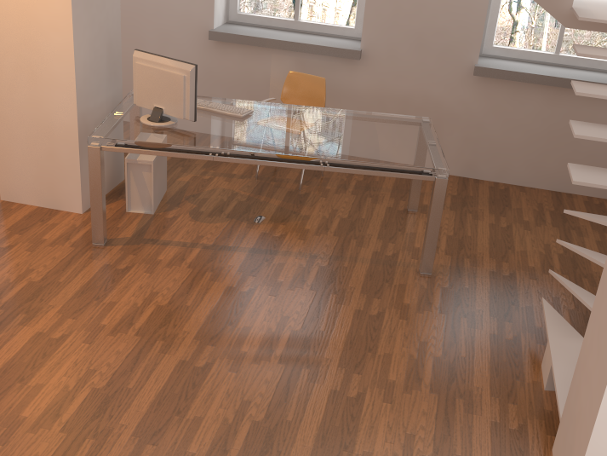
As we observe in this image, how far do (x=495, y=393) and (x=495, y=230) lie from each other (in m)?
2.05

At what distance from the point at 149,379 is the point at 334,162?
1.74m

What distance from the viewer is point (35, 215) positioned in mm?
5313

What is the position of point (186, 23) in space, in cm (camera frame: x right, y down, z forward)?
(-103, -179, 664)

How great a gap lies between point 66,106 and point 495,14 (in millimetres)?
3601

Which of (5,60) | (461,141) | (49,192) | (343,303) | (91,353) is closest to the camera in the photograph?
(91,353)

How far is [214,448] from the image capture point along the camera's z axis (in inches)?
132

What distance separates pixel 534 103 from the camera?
6268mm

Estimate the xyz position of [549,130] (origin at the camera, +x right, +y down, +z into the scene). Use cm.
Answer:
(208, -82, 633)

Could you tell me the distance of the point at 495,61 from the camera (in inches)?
251

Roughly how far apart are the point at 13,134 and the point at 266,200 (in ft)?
6.13

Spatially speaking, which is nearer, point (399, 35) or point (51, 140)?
point (51, 140)

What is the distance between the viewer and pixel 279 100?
6745mm

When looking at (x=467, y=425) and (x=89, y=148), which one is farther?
(x=89, y=148)

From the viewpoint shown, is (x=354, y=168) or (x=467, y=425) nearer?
(x=467, y=425)

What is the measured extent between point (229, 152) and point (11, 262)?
4.93 feet

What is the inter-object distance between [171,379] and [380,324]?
127 cm

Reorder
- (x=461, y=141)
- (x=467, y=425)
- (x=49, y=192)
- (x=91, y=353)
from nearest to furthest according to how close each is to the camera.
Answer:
(x=467, y=425), (x=91, y=353), (x=49, y=192), (x=461, y=141)

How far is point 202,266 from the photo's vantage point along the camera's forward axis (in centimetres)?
484

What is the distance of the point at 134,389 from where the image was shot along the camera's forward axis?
3696 mm

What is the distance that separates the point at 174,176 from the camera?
20.2 ft

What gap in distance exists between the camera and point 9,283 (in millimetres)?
4481

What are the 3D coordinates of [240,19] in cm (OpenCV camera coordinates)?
(-57, -189, 686)
